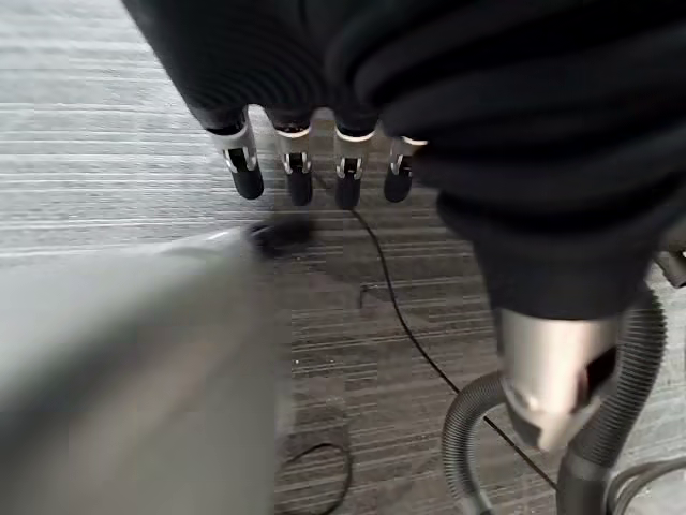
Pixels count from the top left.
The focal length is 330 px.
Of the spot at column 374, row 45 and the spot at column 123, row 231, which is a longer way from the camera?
spot at column 123, row 231
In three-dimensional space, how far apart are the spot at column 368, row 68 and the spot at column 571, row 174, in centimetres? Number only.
3.9
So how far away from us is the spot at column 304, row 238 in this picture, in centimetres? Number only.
57.7
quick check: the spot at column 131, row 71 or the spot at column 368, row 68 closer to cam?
spot at column 368, row 68
